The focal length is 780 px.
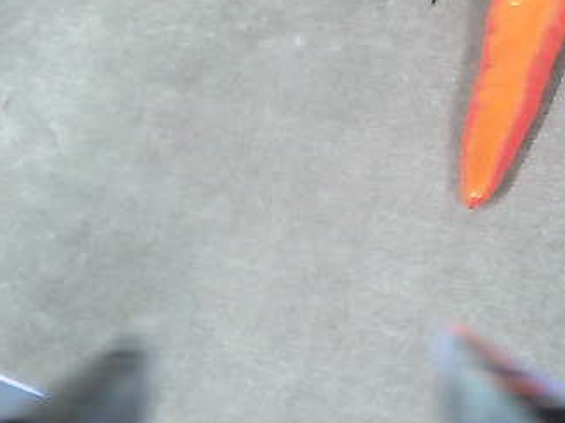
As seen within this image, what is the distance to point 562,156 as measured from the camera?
1.160ft

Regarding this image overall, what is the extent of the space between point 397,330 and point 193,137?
156 millimetres

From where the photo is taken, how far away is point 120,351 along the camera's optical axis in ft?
1.295

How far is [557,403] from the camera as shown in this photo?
10.5cm

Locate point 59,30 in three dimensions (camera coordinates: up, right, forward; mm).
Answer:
(113, -139, 489)

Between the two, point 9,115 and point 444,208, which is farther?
point 9,115

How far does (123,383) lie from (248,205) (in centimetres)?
29.1

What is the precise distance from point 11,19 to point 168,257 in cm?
21.4

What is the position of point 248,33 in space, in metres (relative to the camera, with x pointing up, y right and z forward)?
(0.100, -0.019, 0.437)

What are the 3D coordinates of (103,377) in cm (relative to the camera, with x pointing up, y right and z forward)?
(-2.3, -2.5, 11.1)

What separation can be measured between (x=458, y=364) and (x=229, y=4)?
0.367 meters

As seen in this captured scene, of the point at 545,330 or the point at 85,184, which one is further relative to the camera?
the point at 85,184

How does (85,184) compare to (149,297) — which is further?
(85,184)

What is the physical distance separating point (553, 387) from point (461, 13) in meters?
0.191

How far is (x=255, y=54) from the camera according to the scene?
430 mm

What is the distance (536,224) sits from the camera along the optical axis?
1.139 feet

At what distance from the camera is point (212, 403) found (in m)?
0.370

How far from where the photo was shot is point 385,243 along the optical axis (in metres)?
0.368

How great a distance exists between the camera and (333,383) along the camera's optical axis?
35.4 centimetres

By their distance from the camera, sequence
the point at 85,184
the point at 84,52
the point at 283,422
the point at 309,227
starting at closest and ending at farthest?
1. the point at 283,422
2. the point at 309,227
3. the point at 85,184
4. the point at 84,52

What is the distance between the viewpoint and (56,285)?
1.385ft

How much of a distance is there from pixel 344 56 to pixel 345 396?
0.578 feet

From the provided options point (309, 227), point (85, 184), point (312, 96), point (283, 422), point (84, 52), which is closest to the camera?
point (283, 422)
